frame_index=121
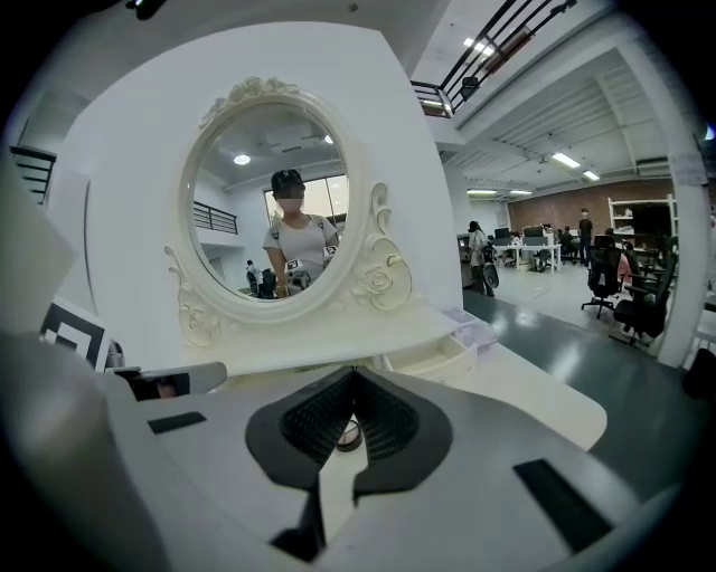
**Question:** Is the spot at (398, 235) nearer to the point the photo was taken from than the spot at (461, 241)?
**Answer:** Yes

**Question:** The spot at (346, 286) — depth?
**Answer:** I'd estimate 0.395 meters.

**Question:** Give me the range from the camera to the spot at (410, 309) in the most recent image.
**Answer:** About 0.414 meters from the camera.

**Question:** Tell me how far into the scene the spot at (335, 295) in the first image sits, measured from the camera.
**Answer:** I'd estimate 0.395 meters.

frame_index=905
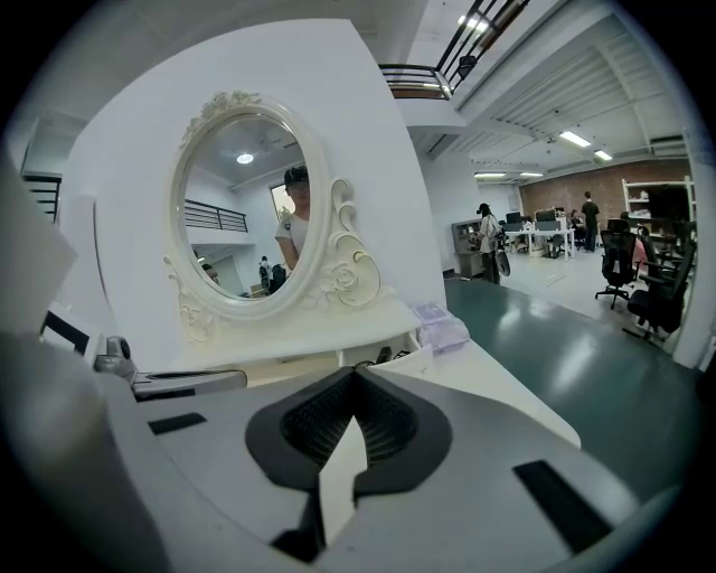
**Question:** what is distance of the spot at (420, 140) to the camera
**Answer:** I'd say 2.203 meters.

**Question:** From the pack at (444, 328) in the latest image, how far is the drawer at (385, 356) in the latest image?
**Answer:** Roughly 0.134 meters.

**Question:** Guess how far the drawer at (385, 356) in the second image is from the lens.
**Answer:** 0.309 meters, roughly.

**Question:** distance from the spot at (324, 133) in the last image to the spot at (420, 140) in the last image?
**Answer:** About 2.960 meters.

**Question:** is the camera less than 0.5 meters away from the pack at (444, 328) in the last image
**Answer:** Yes

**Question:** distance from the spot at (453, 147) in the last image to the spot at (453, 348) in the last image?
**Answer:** That's roughly 3.861 meters.

